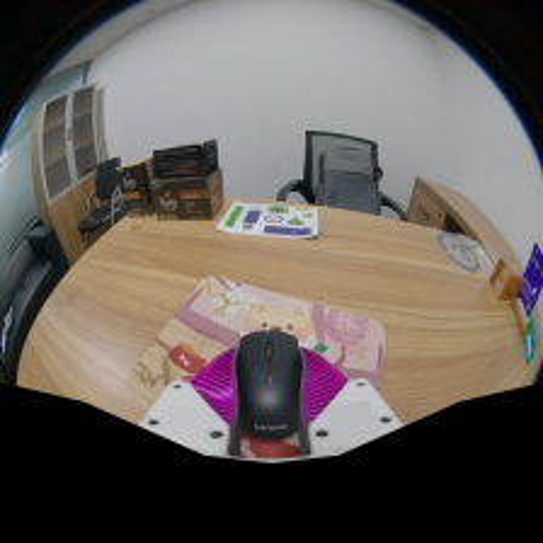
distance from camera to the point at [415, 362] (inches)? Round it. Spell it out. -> eight inches
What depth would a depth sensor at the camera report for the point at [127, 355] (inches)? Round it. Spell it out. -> eight inches
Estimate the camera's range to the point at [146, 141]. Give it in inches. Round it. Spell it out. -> fifty-six inches
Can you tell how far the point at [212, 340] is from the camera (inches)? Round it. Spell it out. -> nine inches
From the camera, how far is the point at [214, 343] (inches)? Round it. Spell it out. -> nine inches
